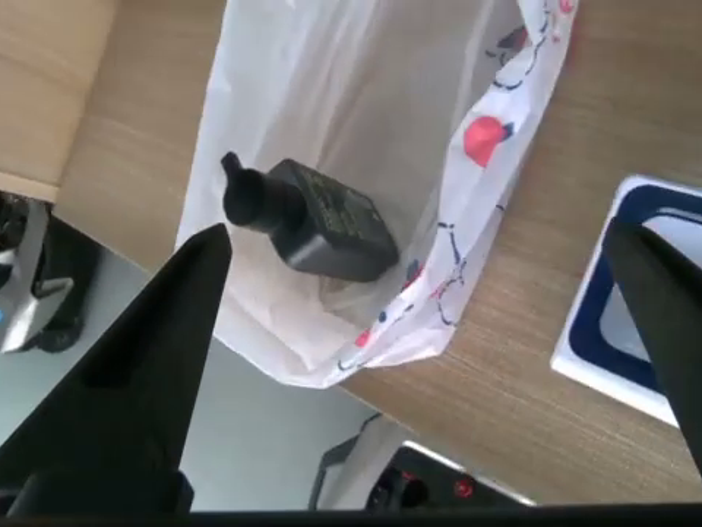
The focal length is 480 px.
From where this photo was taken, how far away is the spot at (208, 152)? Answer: About 304mm from the camera.
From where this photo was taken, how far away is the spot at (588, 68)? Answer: About 289mm from the camera.
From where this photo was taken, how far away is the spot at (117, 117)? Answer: About 551mm from the camera.
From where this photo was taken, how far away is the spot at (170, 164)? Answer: About 487mm from the camera.
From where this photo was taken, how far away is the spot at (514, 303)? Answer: About 287mm from the camera.
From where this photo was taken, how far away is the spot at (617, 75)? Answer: About 279mm from the camera.
